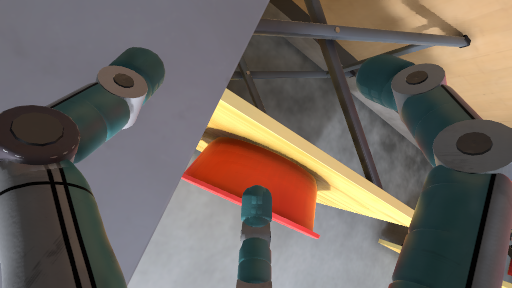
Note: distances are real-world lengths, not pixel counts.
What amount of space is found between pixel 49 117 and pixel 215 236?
35.55 inches

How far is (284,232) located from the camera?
103.5cm

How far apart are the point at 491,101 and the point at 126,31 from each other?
106.8 cm

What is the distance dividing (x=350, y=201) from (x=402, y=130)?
860 millimetres

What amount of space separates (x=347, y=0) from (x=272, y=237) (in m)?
0.770

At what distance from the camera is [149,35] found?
0.234 m

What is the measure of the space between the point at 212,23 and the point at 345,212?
107.2cm

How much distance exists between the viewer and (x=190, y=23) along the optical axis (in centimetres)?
25.2

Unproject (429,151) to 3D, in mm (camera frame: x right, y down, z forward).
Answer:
(41, 2, 69)

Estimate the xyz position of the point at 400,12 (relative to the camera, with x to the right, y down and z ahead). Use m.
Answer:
(0.367, -0.334, 0.735)

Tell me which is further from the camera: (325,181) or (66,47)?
(325,181)

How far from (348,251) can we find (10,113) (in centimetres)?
128.5

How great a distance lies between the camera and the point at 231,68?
0.903 ft

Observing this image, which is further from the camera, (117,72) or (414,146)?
(414,146)

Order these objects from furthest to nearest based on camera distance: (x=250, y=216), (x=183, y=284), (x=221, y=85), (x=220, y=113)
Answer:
(x=183, y=284) → (x=220, y=113) → (x=221, y=85) → (x=250, y=216)

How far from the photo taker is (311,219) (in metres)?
0.487

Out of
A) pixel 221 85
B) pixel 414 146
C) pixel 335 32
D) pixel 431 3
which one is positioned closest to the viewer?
pixel 221 85

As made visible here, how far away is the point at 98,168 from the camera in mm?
218

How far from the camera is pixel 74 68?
20.7 cm

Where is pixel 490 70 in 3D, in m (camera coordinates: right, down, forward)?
(0.637, -0.200, 0.787)

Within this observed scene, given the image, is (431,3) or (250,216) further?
(431,3)

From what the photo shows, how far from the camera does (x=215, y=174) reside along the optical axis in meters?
0.450

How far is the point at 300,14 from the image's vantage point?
2.927 ft
